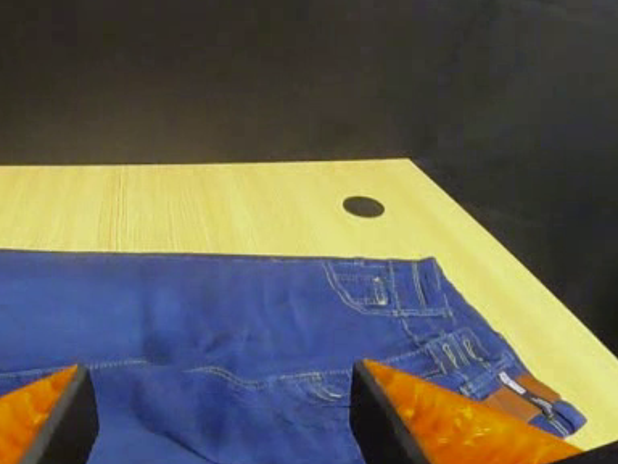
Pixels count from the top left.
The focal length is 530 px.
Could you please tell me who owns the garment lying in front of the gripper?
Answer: I'm sorry, but I can't tell who owns it from a photo.
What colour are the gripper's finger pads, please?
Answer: The finger pads are orange.
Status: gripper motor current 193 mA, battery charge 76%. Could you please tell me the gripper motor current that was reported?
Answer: The reported gripper motor current is 193 mA.
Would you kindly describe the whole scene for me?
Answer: A pair of blue jeans is laid out across a light wood-grain table, with its waistband towards the right. There is a dark round spot on the table beyond the jeans, and the background is dark. Two gripper fingers with orange pads reach in from the bottom of the view.
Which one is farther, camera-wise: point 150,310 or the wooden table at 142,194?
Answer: The wooden table at 142,194
